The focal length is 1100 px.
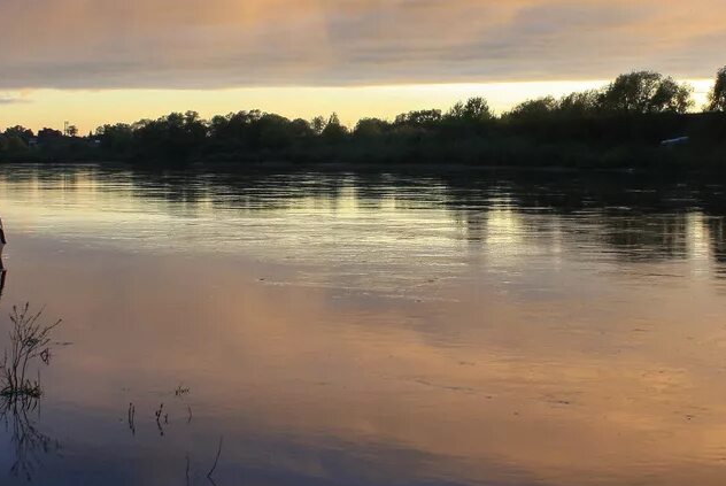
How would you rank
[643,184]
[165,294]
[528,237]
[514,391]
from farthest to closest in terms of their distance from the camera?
[643,184], [528,237], [165,294], [514,391]

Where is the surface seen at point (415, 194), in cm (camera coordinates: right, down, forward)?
(279, -256, 5838)

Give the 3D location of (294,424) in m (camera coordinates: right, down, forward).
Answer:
(-0.68, 1.84, 11.59)

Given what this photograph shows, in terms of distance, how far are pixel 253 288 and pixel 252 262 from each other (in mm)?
4796

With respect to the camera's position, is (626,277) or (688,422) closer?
(688,422)

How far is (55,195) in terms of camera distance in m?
62.5

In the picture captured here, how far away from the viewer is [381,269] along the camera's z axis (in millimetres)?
24936

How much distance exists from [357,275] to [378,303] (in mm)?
4215

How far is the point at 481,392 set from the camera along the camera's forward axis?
12.9 metres

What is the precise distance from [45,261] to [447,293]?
1219 cm

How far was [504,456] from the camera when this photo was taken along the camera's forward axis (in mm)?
10305

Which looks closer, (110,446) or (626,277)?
(110,446)

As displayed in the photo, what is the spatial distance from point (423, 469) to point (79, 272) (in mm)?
17246

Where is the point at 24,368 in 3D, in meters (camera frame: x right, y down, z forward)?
(-4.18, 1.53, 14.27)

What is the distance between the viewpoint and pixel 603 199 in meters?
52.3

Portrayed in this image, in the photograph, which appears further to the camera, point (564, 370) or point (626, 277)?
point (626, 277)

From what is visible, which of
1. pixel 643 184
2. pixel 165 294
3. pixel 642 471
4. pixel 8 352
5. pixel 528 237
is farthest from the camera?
pixel 643 184

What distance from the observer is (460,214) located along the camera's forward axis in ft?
140

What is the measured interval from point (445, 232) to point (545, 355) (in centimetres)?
1979

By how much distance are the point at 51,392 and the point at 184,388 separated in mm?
1486

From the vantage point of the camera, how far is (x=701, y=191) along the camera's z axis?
58988mm

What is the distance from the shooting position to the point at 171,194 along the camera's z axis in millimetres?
61712

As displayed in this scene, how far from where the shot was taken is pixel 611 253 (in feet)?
91.1
